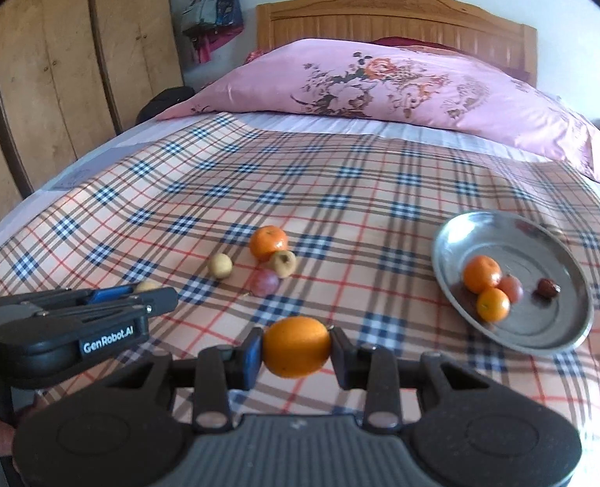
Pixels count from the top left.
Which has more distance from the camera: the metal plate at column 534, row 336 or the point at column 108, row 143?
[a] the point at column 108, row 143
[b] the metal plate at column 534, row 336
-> a
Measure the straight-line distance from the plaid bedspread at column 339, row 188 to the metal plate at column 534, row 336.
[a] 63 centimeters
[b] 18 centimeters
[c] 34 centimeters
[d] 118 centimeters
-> c
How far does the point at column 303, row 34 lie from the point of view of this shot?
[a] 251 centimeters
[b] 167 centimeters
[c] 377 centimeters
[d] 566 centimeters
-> b
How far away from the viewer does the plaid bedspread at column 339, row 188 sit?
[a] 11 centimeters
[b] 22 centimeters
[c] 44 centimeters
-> c
